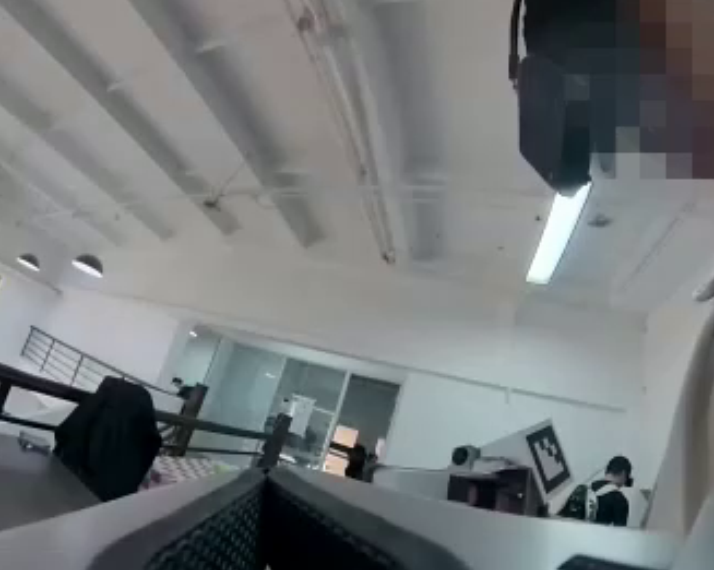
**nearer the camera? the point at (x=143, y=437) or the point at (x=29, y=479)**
The point at (x=29, y=479).

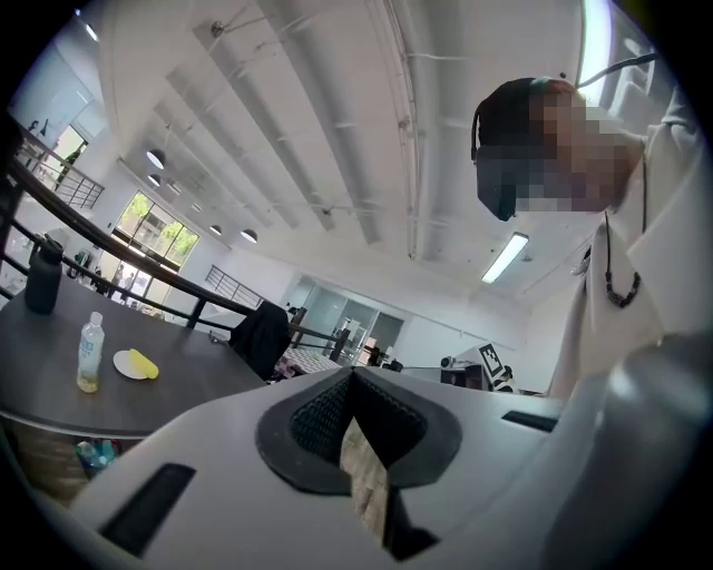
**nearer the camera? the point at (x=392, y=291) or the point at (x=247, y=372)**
The point at (x=247, y=372).

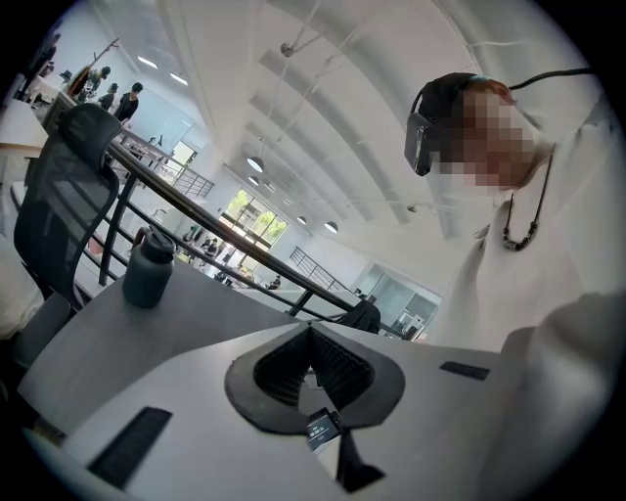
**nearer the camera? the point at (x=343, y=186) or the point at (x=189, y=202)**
The point at (x=189, y=202).

